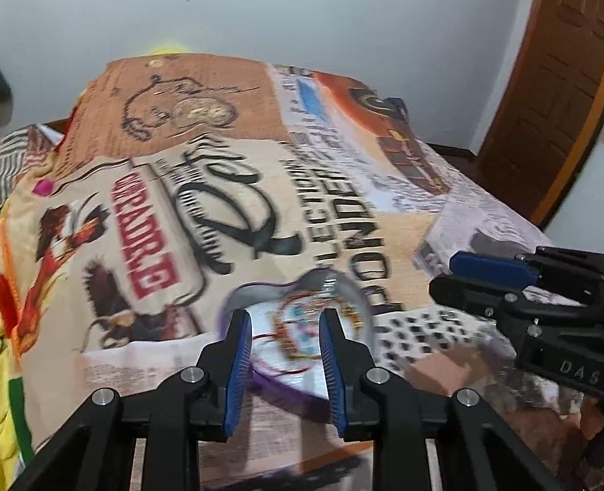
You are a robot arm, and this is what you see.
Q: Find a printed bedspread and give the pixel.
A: (334,138)
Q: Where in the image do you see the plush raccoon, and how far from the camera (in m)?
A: No plush raccoon visible.
